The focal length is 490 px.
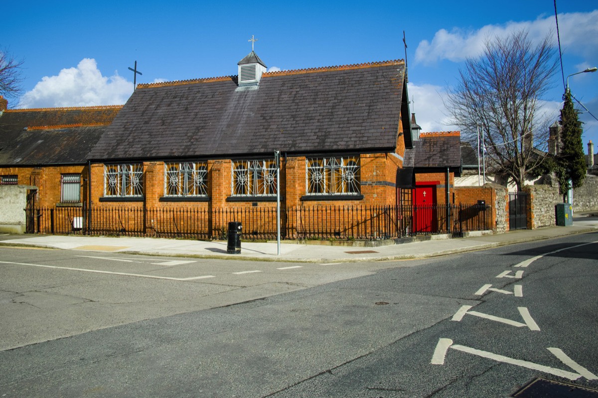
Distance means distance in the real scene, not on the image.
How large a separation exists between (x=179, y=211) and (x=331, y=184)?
6.94m

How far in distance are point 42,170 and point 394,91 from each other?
17.9 meters

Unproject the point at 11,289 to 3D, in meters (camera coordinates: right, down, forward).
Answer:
(-5.44, 1.72, 9.24)

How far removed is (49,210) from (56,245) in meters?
6.78

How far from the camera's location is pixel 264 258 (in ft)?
49.1

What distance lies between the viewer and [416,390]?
425 cm

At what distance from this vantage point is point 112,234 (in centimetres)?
2222

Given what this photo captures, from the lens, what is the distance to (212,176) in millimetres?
21203

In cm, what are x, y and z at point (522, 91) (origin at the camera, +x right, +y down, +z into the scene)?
(1455, -704, 3188)

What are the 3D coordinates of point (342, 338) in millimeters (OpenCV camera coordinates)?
(524, 1675, 5875)

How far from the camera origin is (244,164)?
2112cm

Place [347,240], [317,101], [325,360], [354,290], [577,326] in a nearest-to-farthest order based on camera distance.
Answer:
1. [325,360]
2. [577,326]
3. [354,290]
4. [347,240]
5. [317,101]

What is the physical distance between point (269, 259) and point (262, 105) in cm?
1000

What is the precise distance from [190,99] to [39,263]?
13.5 metres

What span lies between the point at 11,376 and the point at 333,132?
54.4 ft

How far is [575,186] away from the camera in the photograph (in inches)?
1639

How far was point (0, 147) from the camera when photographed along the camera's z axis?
2788 cm

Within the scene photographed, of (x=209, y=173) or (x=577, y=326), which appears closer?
(x=577, y=326)

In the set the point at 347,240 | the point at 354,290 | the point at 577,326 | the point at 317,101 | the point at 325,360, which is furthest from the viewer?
the point at 317,101

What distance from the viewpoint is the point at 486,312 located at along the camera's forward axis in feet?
23.2

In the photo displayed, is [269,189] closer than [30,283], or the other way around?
[30,283]

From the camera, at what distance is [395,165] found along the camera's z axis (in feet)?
70.2
